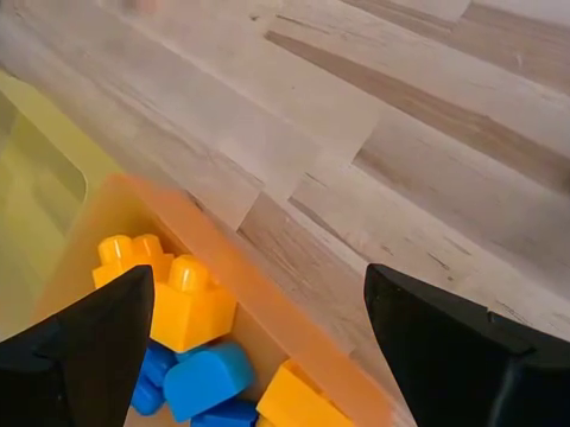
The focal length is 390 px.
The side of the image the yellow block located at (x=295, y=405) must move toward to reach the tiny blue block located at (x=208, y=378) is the left.
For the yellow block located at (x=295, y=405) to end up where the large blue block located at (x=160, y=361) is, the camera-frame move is 0.094 meters to the left, 0.002 meters up and 0.067 meters forward.
